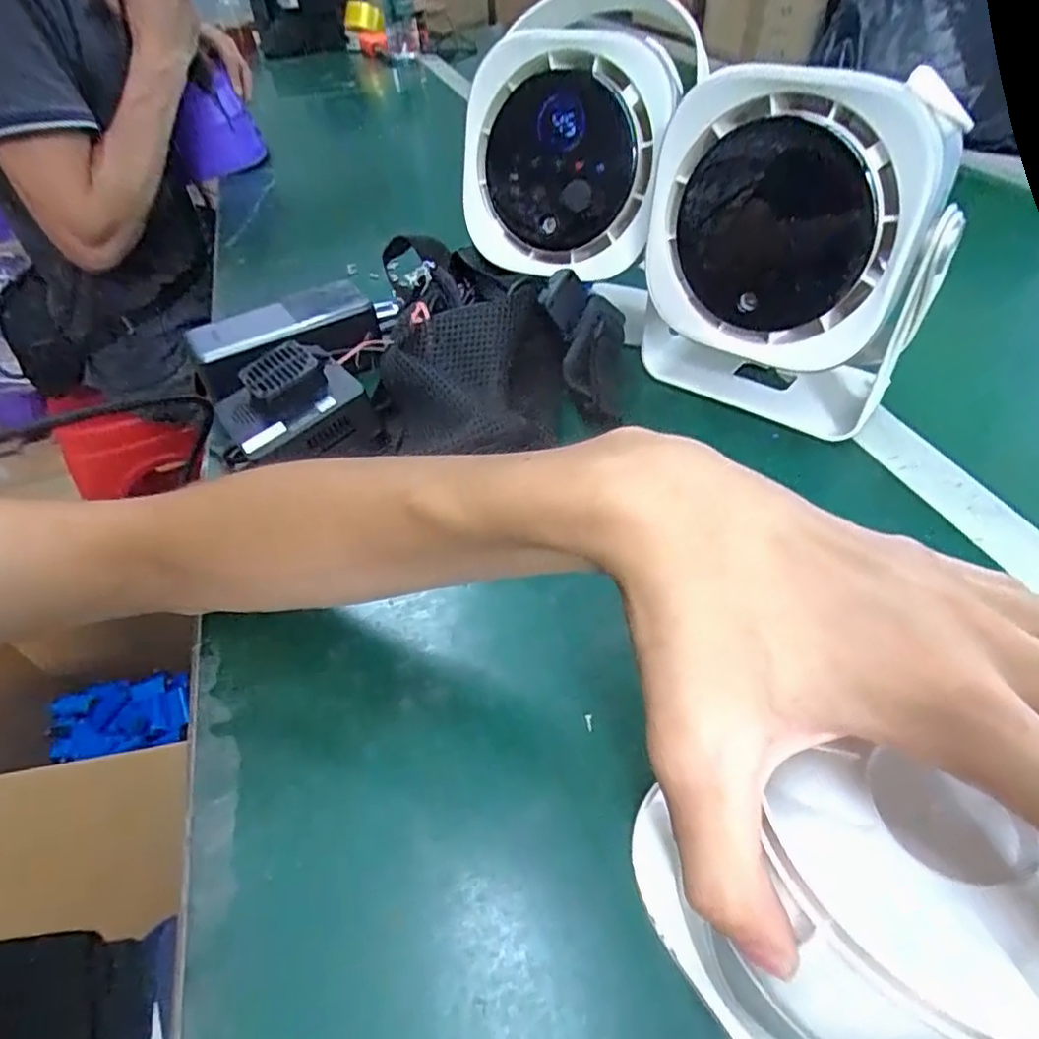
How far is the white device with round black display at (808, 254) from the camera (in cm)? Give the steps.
Edges: (819, 67), (822, 441)
True span ≈ 22.0 cm
Span in the image = sqrt((822 - 819)^2 + (441 - 67)^2) = 374 px
Focal length ≈ 650 px
Depth = focal length * true span / span in the image = 650 * 22.0 / 374 = 38.2 cm
